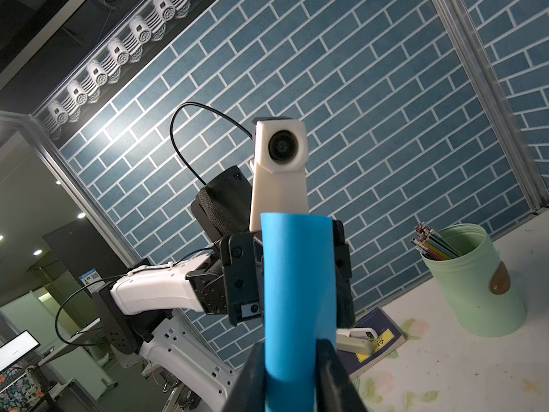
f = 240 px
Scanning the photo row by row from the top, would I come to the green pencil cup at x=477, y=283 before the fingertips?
yes

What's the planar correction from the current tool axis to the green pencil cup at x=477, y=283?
right by 0.306 meters, down by 0.181 meters

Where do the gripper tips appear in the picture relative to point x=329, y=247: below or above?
below

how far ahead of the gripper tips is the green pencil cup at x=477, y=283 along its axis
0.240 meters

